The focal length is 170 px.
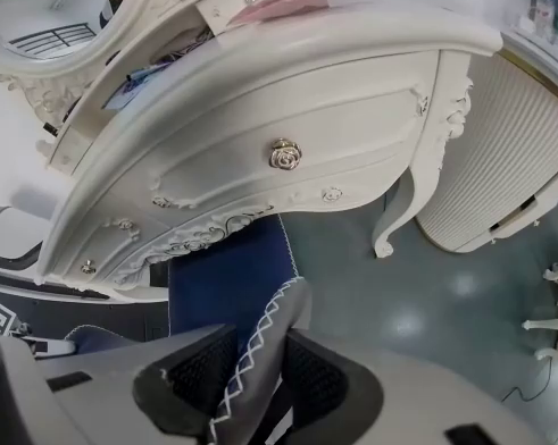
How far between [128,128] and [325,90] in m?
0.163

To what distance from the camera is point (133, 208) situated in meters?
0.185

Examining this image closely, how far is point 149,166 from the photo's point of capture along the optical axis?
5.64 inches

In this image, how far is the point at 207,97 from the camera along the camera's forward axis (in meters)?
0.105

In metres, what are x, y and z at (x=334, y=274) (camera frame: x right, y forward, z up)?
(0.251, 0.731, -0.225)

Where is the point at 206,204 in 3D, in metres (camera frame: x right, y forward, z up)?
(-0.097, 0.219, 0.025)

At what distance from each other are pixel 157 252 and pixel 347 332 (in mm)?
740

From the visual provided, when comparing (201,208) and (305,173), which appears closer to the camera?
(305,173)

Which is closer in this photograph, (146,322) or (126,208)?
(126,208)

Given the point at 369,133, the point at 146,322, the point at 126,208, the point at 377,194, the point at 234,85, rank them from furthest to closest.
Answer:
the point at 146,322 → the point at 377,194 → the point at 126,208 → the point at 369,133 → the point at 234,85

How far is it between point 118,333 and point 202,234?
69.0 centimetres

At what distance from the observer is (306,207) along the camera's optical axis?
0.853 ft

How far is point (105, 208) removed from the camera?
0.536 feet

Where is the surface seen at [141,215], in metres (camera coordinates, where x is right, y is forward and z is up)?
(-0.194, 0.201, 0.016)

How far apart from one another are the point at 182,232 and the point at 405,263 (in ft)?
2.721

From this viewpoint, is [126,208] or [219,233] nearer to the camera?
[126,208]

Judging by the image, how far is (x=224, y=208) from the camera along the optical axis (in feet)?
0.767

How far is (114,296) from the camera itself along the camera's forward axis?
405 mm

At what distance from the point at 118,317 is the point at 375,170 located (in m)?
0.941

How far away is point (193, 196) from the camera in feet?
0.656

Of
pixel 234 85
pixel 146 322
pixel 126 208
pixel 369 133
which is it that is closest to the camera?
pixel 234 85

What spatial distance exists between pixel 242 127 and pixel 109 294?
0.676 meters

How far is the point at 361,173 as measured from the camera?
21.0 cm
